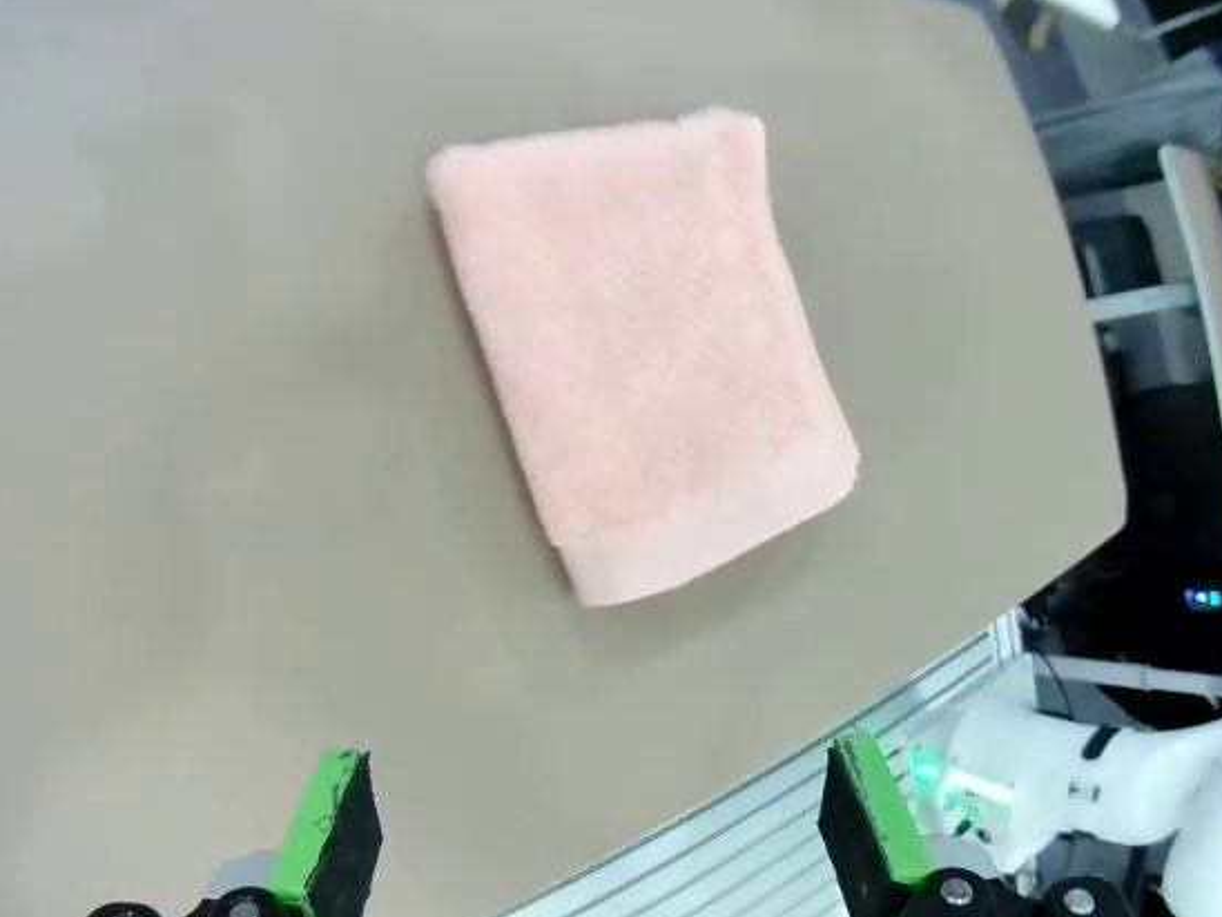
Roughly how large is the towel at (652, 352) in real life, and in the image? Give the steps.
Physical size ≈ 24.3 cm
Endpoints: (588, 131), (715, 568)
Apparent size = sqrt((715 - 588)^2 + (568 - 131)^2) = 455 px
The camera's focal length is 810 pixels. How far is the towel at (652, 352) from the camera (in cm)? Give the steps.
Depth = focal length * physical size / apparent size = 810 * 24.3 / 455 = 43.3 cm
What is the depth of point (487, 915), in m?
0.421
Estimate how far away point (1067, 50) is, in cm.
251.9
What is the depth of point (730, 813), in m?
0.677
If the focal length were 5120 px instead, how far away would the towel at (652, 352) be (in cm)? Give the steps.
Depth = focal length * physical size / apparent size = 5120 * 24.3 / 455 = 273.4 cm
